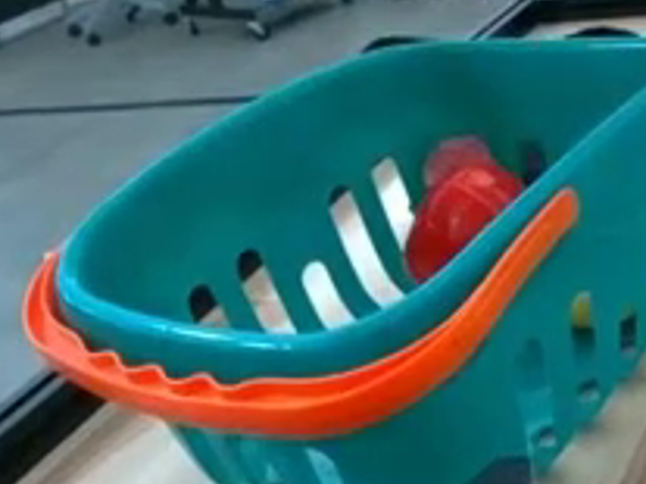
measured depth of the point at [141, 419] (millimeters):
427
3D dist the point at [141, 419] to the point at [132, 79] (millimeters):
4145
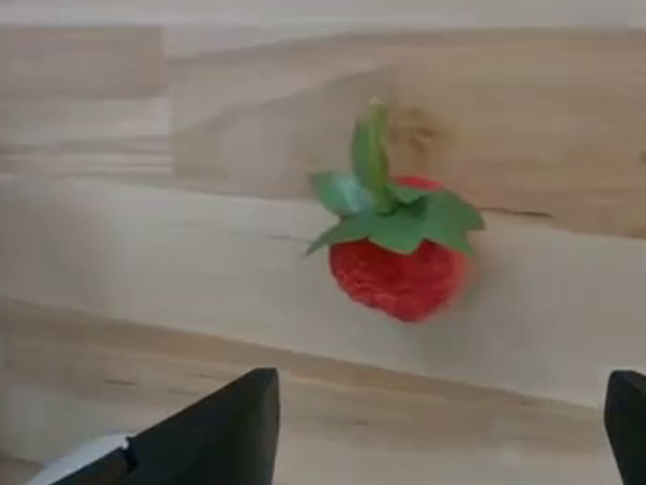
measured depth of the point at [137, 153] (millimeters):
189
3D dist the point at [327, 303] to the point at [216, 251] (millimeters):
37
